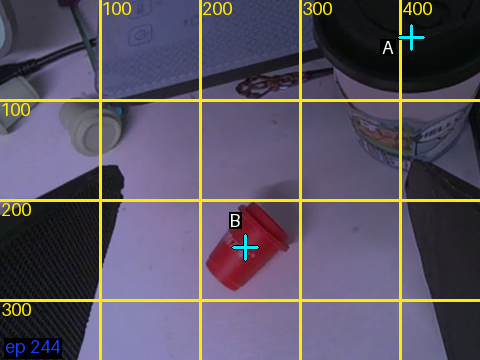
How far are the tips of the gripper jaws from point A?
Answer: 99 mm.
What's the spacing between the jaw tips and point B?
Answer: 136 mm.
